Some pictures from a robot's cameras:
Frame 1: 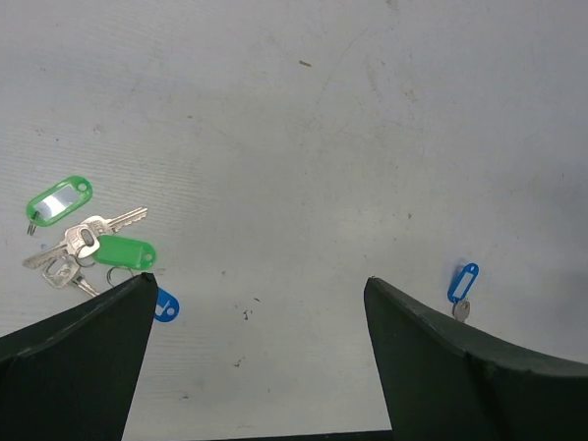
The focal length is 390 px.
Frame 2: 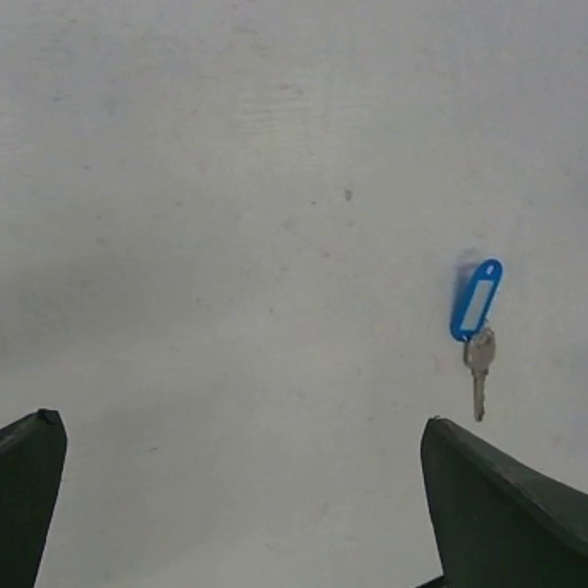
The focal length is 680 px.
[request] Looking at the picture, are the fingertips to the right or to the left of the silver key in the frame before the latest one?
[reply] right
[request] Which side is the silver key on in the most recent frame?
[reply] right
